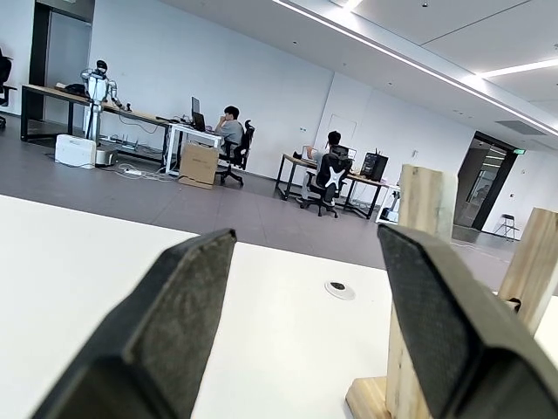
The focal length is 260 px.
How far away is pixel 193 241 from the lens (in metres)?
0.08

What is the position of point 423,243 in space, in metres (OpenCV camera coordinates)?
(0.034, 0.005, 0.071)

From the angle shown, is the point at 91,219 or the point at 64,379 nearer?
the point at 64,379

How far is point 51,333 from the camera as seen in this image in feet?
0.85

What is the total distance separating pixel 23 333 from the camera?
25.0cm

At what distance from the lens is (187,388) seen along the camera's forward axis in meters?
0.07

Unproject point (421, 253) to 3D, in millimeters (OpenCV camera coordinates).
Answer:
(33, 8, 68)

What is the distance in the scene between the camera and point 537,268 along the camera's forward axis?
20.7cm

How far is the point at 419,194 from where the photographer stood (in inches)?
6.87

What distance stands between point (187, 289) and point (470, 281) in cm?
6.7

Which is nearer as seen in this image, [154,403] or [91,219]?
[154,403]

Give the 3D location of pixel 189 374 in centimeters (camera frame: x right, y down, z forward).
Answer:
(-2.6, 3.8, 6.6)

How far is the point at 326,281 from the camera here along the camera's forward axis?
0.54 m

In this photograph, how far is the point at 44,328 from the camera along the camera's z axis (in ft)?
0.86

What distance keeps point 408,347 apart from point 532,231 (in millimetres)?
214

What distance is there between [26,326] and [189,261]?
0.32m

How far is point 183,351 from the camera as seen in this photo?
0.06 meters

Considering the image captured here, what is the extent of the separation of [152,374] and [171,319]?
0.01 meters

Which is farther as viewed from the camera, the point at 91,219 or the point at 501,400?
the point at 91,219

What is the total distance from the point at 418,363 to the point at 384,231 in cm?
4.1

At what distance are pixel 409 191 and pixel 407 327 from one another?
0.413ft
